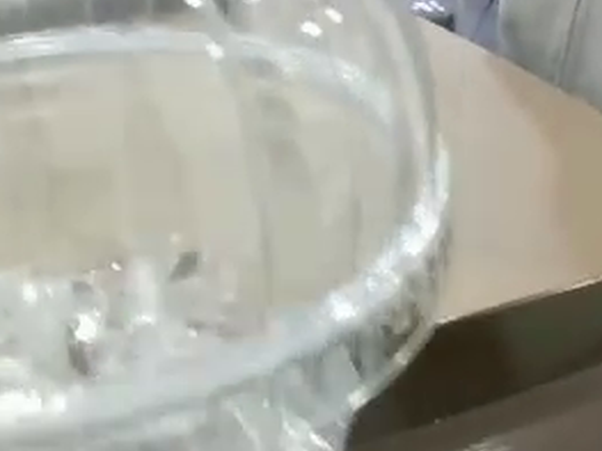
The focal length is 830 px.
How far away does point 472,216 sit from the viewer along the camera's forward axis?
15.44 inches

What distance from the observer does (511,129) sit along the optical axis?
48.7cm

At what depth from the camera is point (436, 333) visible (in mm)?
263

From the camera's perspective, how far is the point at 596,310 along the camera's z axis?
292mm

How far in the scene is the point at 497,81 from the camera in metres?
0.562

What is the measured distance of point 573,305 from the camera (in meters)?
0.287

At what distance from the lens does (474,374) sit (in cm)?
27.0
